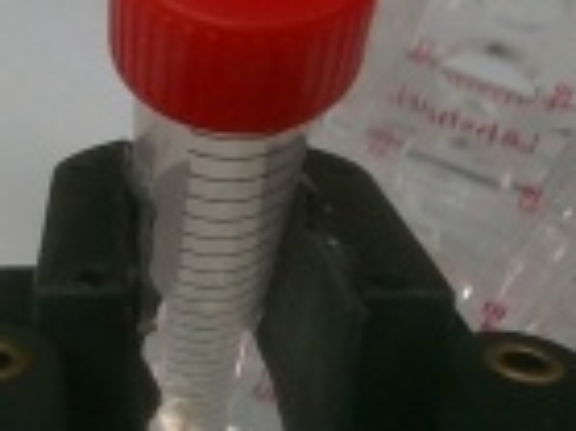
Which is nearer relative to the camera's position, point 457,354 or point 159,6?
point 159,6

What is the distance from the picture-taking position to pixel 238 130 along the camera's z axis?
60mm

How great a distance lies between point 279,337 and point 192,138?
3.1 centimetres

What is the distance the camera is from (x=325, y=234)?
85 mm

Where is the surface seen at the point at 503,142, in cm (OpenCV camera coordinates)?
(3.5, -1.2, 15.9)

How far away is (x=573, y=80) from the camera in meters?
0.168

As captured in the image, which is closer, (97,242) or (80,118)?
(97,242)

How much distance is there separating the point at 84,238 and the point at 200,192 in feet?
0.041

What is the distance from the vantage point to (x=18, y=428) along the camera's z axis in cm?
6.0

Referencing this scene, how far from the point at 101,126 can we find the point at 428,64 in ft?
0.330

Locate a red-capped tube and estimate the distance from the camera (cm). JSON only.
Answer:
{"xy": [229, 122], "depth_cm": 6.0}

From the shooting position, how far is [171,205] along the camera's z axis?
0.077 metres

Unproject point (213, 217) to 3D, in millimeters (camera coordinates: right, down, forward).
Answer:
(-7, 0, 77)

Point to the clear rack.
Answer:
(482, 113)

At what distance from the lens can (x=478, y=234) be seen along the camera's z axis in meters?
0.147

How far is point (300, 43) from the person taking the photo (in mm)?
54

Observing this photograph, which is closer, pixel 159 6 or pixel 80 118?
pixel 159 6

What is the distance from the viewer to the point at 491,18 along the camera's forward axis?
0.174 m
